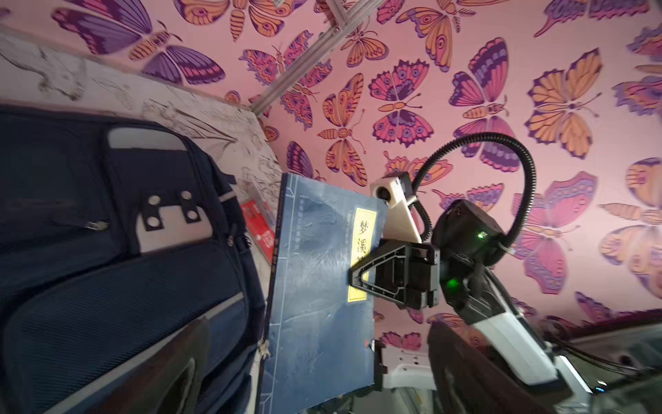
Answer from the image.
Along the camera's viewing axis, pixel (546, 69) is 564 mm out.
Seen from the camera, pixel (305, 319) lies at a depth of 202 mm.
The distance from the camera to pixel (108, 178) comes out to 305 mm.
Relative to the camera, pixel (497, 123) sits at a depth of 616 mm.
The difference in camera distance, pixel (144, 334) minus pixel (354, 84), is -478 mm.
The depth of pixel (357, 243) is 246 mm.
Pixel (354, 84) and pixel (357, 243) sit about 639 mm from each other.
